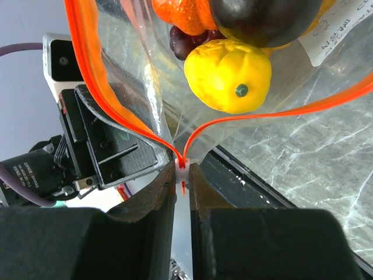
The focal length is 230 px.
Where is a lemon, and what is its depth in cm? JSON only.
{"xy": [228, 74], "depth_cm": 14.7}
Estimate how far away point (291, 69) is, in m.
0.223
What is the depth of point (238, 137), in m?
0.319
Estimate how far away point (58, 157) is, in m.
0.253
